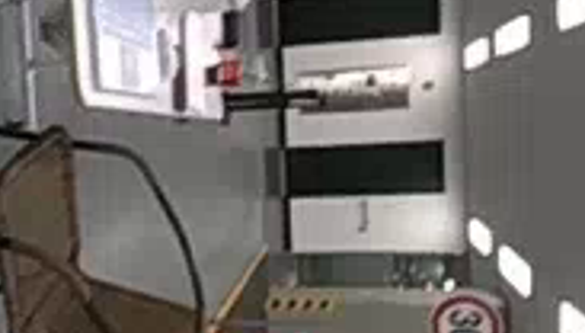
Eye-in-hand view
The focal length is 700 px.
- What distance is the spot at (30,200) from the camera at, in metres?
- 1.435 m
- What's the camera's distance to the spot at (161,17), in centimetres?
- 147.8 cm
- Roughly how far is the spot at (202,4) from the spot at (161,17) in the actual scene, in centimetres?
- 10.1 cm
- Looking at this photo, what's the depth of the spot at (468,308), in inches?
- 200.8 in
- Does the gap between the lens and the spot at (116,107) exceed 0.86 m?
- yes
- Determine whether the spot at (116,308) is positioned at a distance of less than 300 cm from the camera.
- yes
